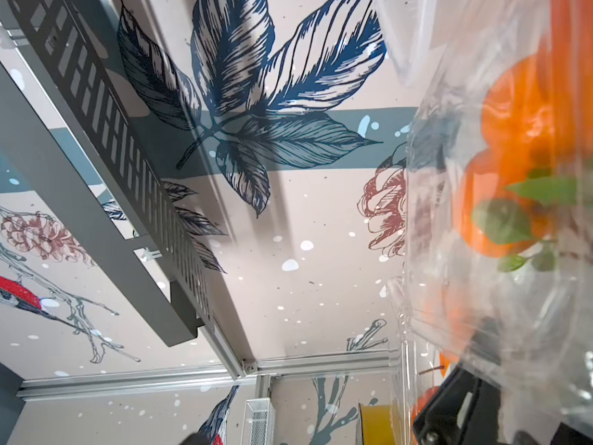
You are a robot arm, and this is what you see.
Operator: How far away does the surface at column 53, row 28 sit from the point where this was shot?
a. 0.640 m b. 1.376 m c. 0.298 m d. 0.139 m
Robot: c
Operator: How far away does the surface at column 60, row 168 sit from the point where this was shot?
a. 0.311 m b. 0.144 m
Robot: a
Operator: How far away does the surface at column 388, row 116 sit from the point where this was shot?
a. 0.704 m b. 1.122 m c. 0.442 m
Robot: c
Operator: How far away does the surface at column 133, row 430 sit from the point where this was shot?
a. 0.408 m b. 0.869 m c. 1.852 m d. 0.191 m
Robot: b
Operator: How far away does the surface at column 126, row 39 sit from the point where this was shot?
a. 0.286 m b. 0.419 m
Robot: b
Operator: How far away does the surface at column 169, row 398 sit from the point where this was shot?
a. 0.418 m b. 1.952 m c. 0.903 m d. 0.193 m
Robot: c
